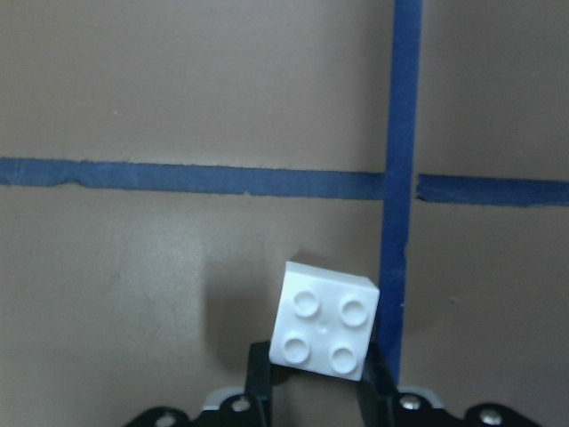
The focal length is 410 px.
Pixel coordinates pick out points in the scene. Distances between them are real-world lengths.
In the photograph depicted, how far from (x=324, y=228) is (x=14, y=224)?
0.126 meters

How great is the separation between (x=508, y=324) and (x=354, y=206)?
0.079 m

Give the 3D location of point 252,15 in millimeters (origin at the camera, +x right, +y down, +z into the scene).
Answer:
(-14, -76, 159)

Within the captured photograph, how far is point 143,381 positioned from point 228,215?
0.078 m

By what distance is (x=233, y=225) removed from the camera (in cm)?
16.6

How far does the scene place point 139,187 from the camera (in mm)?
165

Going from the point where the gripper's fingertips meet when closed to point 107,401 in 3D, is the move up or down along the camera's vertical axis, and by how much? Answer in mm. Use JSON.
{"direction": "down", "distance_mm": 21}

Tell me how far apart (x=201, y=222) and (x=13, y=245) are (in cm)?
7.8

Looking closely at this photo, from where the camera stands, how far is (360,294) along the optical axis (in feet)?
0.469

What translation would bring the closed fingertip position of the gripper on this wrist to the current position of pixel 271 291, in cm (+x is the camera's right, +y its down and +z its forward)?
(-1.9, -2.6, 0.9)

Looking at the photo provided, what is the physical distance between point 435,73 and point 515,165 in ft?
0.157

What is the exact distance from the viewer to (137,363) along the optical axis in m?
0.172

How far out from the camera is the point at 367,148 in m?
0.160

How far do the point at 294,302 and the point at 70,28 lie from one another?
0.137 metres

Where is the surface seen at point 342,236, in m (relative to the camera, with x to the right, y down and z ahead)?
(0.022, 0.009, 0.165)

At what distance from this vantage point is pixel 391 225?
0.536ft

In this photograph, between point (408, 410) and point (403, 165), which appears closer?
point (408, 410)

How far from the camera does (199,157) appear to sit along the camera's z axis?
0.164 m

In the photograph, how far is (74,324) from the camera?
6.70 inches

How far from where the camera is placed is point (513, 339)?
167 millimetres

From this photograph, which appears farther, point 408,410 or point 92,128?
point 92,128

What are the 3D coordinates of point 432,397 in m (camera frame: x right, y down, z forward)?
(0.040, 0.052, 0.115)

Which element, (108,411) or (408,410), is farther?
(108,411)

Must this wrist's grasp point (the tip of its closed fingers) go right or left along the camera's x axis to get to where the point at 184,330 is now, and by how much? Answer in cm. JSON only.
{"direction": "left", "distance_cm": 5.5}

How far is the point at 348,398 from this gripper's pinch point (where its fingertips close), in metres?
0.028
